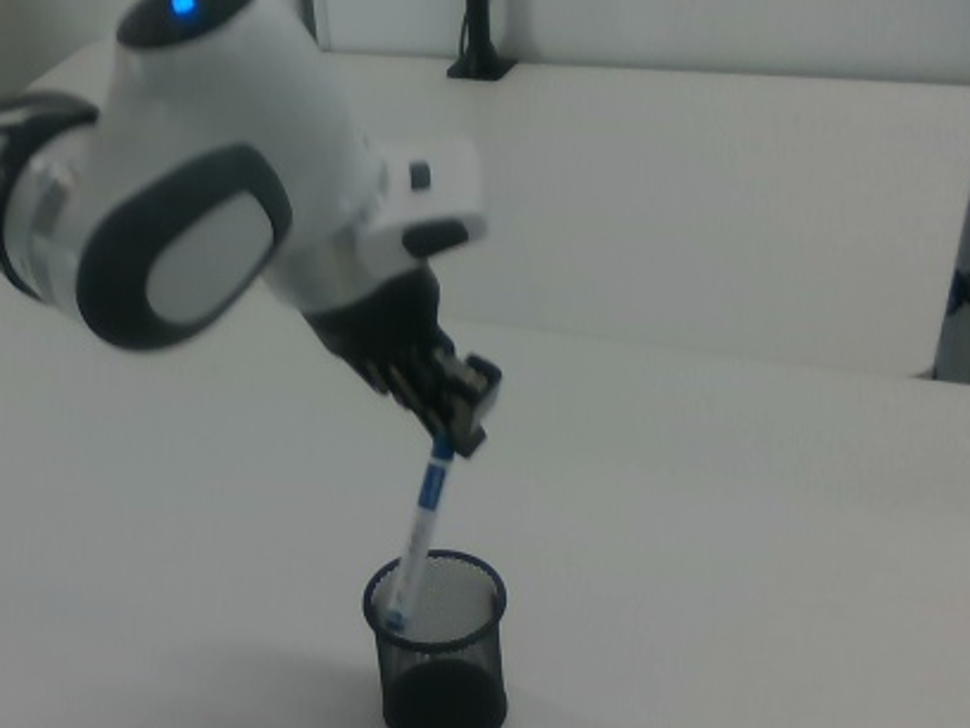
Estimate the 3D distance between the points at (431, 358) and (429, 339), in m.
0.014
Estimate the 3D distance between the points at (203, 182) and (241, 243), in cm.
3.5
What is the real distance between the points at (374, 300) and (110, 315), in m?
0.165
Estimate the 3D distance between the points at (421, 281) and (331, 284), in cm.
6.6
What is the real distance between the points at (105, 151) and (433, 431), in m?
0.328
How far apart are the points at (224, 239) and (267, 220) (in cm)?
2.5
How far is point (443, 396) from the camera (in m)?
0.844
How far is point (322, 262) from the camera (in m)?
0.726
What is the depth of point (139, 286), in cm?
64.8
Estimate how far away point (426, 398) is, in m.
0.835
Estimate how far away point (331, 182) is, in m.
0.705
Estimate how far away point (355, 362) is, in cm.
79.7
